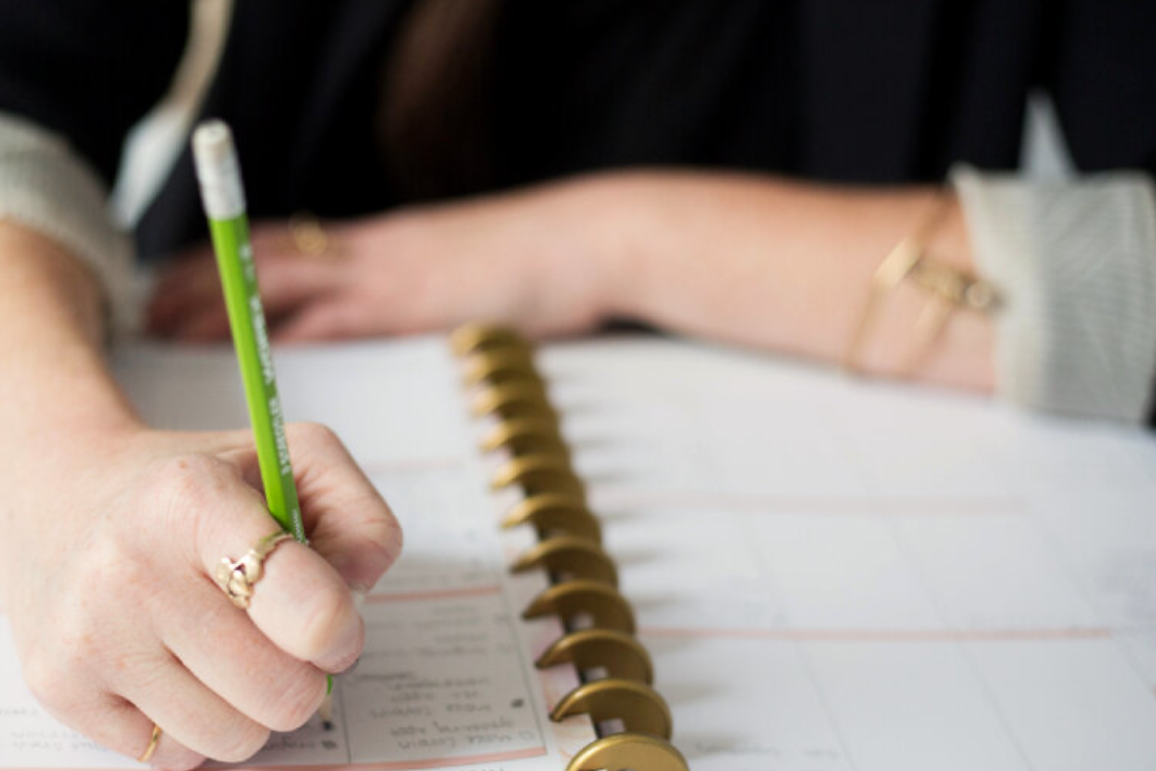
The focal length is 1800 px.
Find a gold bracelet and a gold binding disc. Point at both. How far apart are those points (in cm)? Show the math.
Gold bracelet: pixel (927, 279), depth ~ 52.3 cm
Gold binding disc: pixel (647, 770), depth ~ 37.0 cm
Difference in the image plane ~ 15.5 cm
Depth difference = 52.3 - 37.0 = 15.3 cm
Distance = sqrt(difference in the image plane**2 + depth difference**2) = sqrt(15.5**2 + 15.3**2) = 21.8 cm
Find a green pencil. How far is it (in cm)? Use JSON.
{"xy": [251, 330], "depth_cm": 33.7}
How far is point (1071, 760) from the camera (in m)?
0.400
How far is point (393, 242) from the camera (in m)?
0.572
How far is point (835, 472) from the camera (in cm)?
49.5
